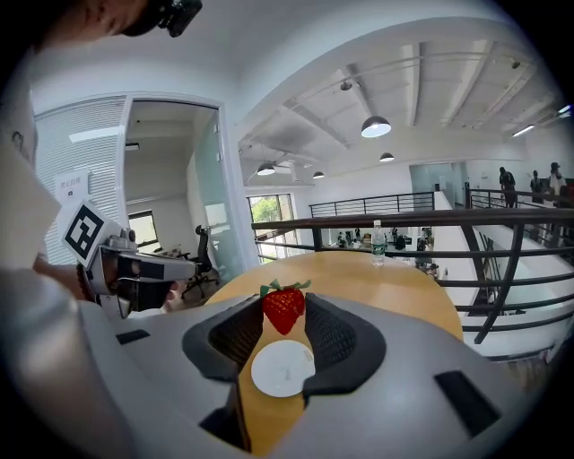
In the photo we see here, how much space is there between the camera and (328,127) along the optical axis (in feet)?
12.63

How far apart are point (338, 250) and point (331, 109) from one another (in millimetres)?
4009

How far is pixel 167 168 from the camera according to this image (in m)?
2.70

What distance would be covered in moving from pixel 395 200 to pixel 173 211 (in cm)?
755.4

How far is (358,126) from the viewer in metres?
3.76

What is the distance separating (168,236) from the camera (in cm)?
289.1

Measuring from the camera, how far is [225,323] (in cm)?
6.2

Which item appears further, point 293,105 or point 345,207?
point 345,207

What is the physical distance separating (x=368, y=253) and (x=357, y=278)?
0.954 feet

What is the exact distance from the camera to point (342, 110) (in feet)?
9.75

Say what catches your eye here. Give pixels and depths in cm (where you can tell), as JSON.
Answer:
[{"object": "plate", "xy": [282, 368]}, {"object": "red strawberry", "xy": [283, 308], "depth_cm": 9.2}]

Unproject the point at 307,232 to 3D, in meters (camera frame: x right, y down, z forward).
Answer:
(0.874, 0.315, 5.796)

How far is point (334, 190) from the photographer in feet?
20.31

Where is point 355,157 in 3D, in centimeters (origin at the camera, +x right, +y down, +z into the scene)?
(295.0, -292.9, 510.2)

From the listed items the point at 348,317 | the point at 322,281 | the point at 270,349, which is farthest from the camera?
the point at 322,281

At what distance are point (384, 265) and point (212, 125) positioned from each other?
2036 mm

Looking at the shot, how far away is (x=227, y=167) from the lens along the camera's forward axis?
1.25 meters
